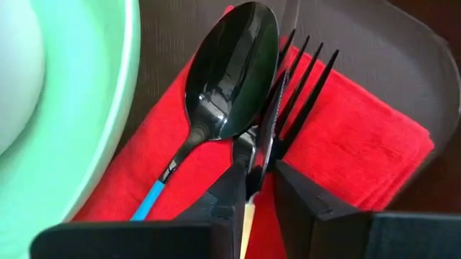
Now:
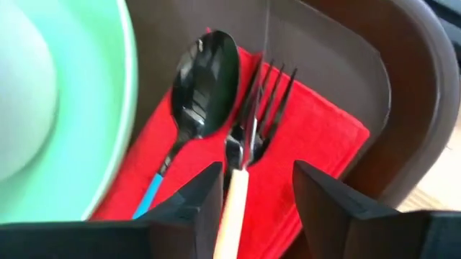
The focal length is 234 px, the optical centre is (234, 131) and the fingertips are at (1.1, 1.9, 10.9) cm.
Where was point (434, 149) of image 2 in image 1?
out of view
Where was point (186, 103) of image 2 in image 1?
[204, 93]
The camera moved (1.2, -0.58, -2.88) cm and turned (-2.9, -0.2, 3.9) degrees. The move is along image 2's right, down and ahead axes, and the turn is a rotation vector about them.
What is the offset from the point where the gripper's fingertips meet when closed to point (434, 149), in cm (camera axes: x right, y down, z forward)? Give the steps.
Same point in image 1: out of view, so can't triangulate
Depth ≈ 11.6 cm
Right of the camera = (x - centre x) × depth / focal length = (434 - 234) × 11.6 / 234 = 9.9 cm
Down from the camera = (y - centre y) × depth / focal length = (149 - 131) × 11.6 / 234 = 0.9 cm
Offset = (right, down, depth) - fingertips = (9.9, 0.9, 11.6) - (1.1, 1.9, 10.9) = (8.8, -1.0, 0.7) cm
Would closing now pinch that exact spot? no
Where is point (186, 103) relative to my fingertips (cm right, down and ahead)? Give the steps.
Same point in image 1: (204, 93)
Lens distortion: small
Without the rotation = (204, 93) rotated by (2.9, 0.2, -3.9) degrees = (202, 83)
Disparity in y = 83 - 103 = -20 px
Pixels from centre = 83 - 131 = -48 px
Depth = (focal length × move down - pixels from centre × move ahead) / disparity = (234 × (-0.58) - (-48) × (-2.88)) / (-20) = (-135.72 - 138.24) / (-20) = -273.96 / (-20) = 13.7 cm
Right of the camera = (x - centre x) × depth / focal length = (186 - 234) × 13.7 / 234 = -2.8 cm
Down from the camera = (y - centre y) × depth / focal length = (103 - 131) × 13.7 / 234 = -1.6 cm
Offset = (right, down, depth) - fingertips = (-2.8, -1.6, 13.7) - (1.1, 1.9, 10.9) = (-3.9, -3.5, 2.8) cm
Would closing now pinch that exact spot? no
